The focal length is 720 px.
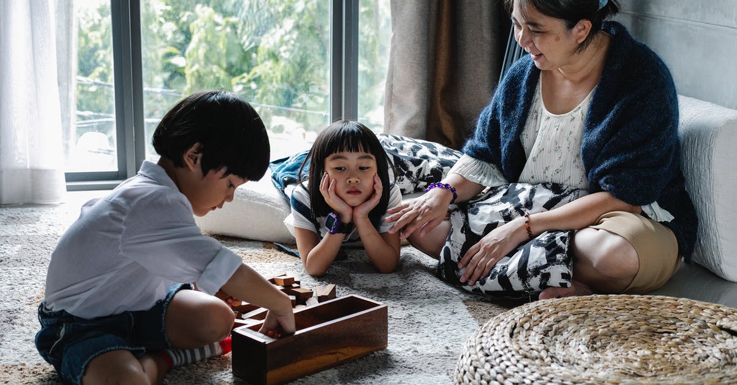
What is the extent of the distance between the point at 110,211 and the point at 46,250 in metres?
1.11

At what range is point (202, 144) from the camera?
50.9 inches

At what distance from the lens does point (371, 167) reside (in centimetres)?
198

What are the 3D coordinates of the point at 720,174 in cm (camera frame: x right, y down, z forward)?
(84, -4, 171)

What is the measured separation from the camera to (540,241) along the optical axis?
5.84 ft

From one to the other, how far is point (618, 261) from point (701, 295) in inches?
9.0

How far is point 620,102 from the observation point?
175cm

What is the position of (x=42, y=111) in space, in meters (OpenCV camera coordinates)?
(-1.27, -0.32, 2.81)

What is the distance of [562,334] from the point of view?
52.2 inches

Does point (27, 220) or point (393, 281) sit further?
point (27, 220)

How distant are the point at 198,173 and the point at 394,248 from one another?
842 mm

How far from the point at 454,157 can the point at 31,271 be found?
4.63ft

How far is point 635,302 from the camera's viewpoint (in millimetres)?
1441

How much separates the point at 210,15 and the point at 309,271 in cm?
169

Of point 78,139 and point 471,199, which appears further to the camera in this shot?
point 78,139

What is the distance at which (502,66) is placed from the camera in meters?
3.03

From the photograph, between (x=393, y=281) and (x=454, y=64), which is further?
(x=454, y=64)

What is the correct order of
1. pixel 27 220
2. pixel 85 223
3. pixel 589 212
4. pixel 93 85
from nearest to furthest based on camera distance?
pixel 85 223 → pixel 589 212 → pixel 27 220 → pixel 93 85

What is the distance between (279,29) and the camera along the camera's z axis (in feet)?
11.0

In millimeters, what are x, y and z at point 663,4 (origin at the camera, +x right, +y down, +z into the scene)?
(891, -568, 2172)

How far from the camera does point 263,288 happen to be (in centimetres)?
126

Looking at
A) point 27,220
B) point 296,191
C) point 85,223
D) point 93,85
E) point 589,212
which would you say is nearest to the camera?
point 85,223

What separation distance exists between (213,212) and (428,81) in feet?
4.23
